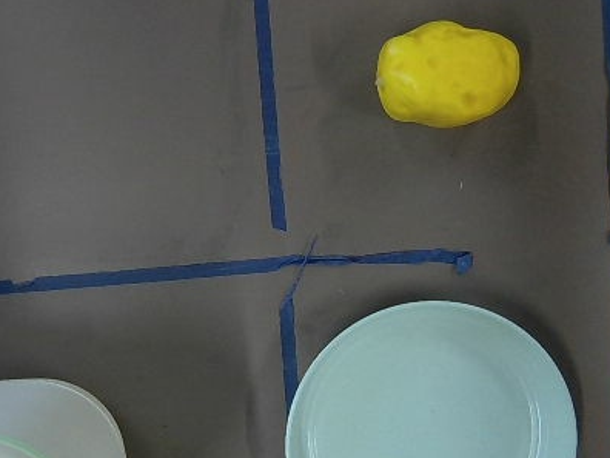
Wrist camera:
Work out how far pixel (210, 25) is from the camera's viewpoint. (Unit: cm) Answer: 48.8 cm
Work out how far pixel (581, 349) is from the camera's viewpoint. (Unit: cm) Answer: 51.8 cm
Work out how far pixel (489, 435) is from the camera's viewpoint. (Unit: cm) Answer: 51.0 cm
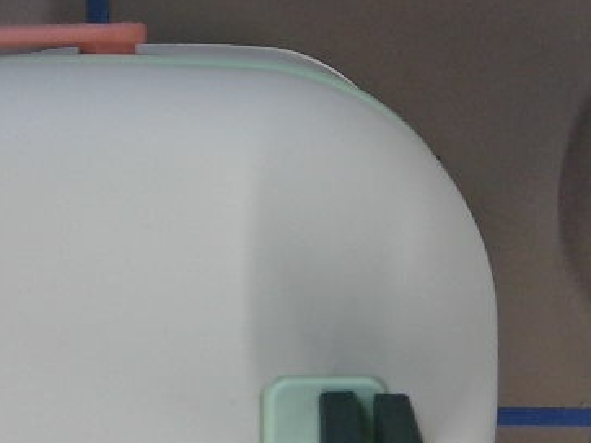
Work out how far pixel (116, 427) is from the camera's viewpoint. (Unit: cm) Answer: 17.6 cm
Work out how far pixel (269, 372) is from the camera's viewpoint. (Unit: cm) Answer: 17.2 cm
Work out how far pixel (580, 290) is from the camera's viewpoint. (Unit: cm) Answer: 36.1 cm
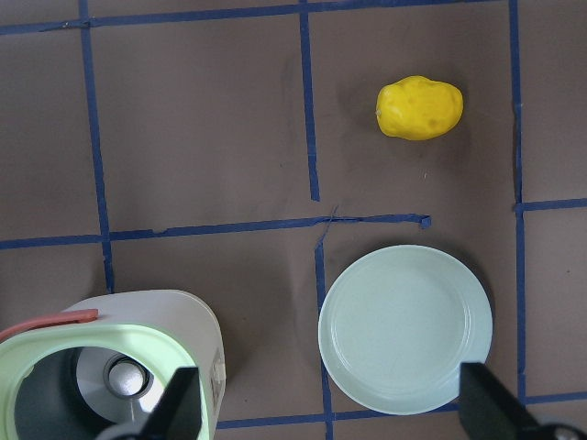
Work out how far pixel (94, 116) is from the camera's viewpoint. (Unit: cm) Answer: 47.7 cm
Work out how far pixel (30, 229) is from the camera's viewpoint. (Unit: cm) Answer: 48.9 cm
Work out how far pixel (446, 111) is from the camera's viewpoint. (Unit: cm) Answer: 43.8 cm
